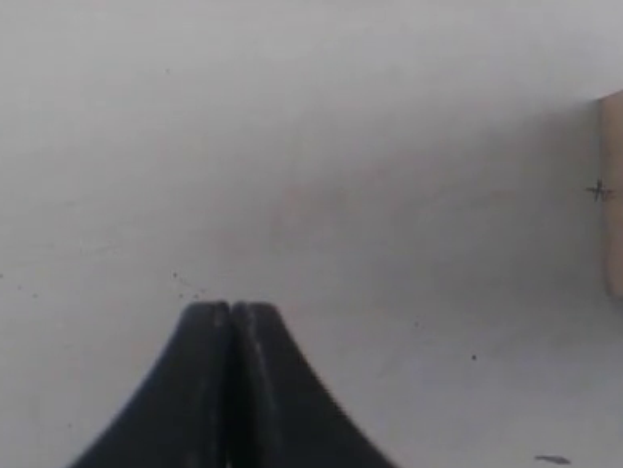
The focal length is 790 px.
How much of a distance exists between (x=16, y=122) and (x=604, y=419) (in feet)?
0.827

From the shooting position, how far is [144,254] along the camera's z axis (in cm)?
29.3

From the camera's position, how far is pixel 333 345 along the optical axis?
0.307 metres

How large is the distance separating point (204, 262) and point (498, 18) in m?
0.157

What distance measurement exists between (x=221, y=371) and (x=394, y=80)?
0.239 m

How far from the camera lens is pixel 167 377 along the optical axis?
0.093 metres

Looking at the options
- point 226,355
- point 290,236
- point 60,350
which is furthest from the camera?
point 290,236

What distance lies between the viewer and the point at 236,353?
10.1cm

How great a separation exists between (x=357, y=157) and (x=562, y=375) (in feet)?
0.377

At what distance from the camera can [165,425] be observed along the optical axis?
83mm

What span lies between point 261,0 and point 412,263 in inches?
4.70

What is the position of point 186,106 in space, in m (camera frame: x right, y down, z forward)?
(-0.048, -0.049, 0.299)

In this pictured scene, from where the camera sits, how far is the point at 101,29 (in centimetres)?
29.3

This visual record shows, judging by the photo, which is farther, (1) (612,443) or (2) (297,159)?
(1) (612,443)

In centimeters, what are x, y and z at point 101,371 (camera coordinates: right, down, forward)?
(-7.6, 5.0, 28.8)

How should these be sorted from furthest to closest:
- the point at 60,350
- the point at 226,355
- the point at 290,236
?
the point at 290,236, the point at 60,350, the point at 226,355

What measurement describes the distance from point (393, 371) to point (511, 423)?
0.050m

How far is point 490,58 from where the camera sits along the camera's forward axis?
1.072ft

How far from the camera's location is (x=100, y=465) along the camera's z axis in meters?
0.075

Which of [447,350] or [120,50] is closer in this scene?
[120,50]

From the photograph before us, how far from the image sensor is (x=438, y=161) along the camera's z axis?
32.0 cm

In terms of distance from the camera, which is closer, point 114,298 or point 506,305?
point 114,298

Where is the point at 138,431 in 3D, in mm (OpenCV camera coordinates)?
(-18, 20, 81)
